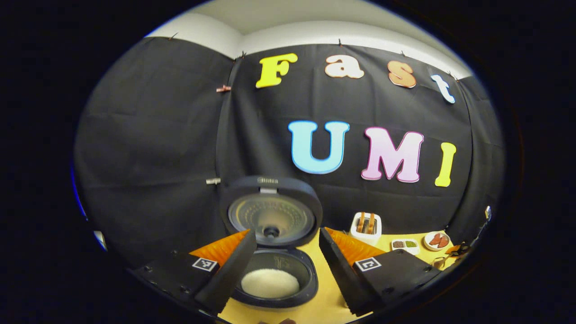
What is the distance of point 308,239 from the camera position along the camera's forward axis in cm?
32.6

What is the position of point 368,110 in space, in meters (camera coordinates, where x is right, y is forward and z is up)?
(0.420, 0.624, 0.319)

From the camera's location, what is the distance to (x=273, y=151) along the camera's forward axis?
0.842 m

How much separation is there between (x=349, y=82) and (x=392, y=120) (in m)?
0.340

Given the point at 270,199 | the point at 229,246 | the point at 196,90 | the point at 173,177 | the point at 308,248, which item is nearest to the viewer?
the point at 229,246

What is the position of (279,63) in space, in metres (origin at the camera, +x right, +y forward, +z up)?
(-0.066, 0.793, 0.822)

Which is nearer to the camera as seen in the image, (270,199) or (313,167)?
(270,199)

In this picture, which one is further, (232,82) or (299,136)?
(232,82)

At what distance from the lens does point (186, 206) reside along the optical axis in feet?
2.206

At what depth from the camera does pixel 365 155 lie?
0.656 metres

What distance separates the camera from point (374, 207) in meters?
0.640

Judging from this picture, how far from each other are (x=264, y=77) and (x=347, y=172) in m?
0.878

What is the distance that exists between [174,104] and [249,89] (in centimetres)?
53.7

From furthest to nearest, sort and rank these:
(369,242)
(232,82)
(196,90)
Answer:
1. (232,82)
2. (196,90)
3. (369,242)

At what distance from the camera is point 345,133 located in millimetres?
685

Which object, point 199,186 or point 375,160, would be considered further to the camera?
point 199,186

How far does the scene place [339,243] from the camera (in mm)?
104

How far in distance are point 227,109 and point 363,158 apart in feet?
3.097

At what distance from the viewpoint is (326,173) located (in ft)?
2.403

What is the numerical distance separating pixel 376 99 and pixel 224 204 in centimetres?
85.3

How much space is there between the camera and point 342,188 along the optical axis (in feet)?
2.311

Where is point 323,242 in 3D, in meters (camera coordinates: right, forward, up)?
(0.035, 0.123, -0.089)

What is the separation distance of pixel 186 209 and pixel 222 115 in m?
0.750
